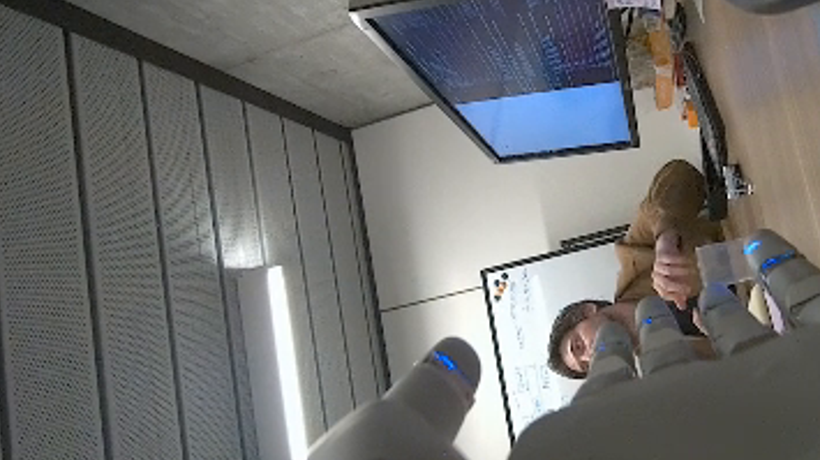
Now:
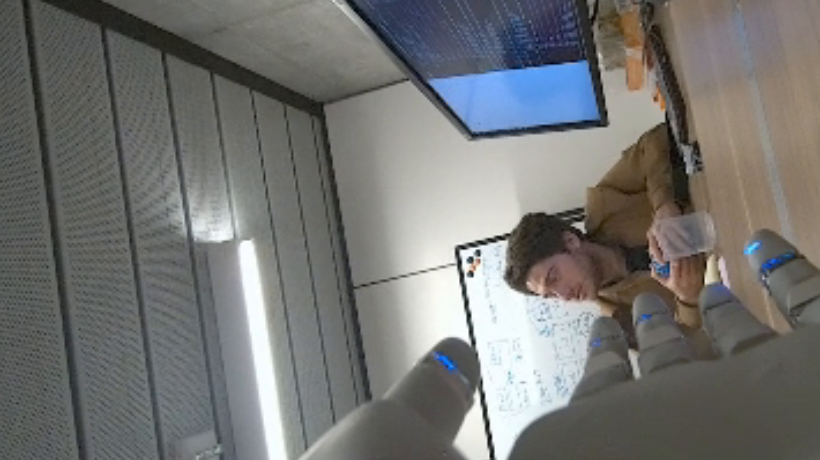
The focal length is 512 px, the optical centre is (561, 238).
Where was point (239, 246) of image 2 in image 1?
[268, 271]
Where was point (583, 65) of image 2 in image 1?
[616, 86]
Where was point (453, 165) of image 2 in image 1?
[480, 189]
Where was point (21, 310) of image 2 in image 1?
[55, 341]
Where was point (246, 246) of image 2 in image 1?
[275, 271]
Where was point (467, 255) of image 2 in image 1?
[494, 278]
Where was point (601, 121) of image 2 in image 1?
[633, 142]
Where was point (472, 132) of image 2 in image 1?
[499, 156]
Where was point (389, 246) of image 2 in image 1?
[416, 270]
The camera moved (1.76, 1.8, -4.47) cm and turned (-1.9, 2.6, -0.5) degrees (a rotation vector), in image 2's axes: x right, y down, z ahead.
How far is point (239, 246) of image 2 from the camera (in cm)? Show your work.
In image 1: (268, 271)
Lens distortion: small
Corrected for the turn = (268, 271) rotated by (1.9, -2.6, 0.5) degrees = (237, 252)
Disparity in y = 252 − 246 = 6 px, too small to triangulate
Estimated depth ≈ 185.0 cm
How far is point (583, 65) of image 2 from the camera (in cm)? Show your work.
In image 1: (616, 86)
Lens distortion: small, but non-square pixels can throw off triangulation
Estimated depth ≈ 99.9 cm
